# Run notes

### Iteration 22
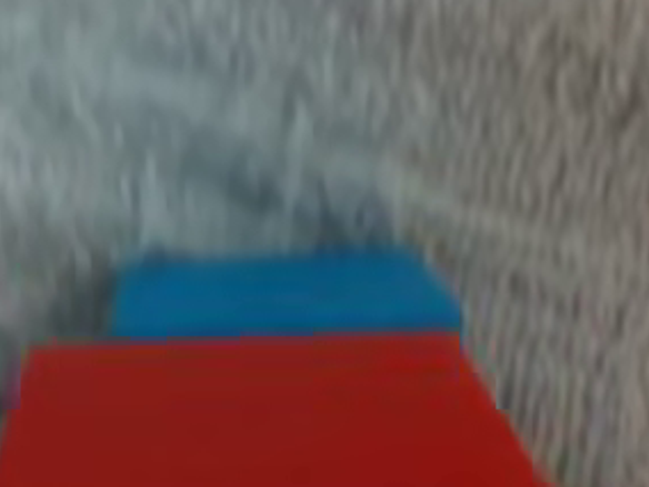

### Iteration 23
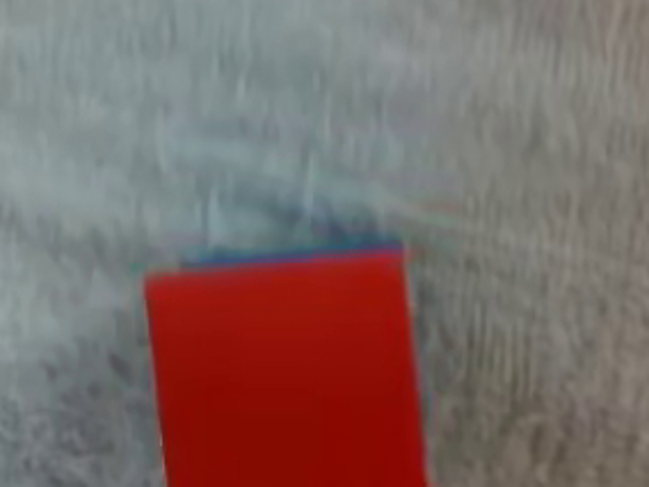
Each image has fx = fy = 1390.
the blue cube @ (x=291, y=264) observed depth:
9.4 in
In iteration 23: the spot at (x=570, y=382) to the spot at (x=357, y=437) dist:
2.4 in
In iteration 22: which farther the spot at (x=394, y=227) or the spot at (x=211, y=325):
the spot at (x=394, y=227)
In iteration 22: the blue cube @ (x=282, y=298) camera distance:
6.6 in
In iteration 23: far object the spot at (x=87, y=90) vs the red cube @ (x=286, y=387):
the spot at (x=87, y=90)
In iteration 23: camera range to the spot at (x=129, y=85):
10.9 in
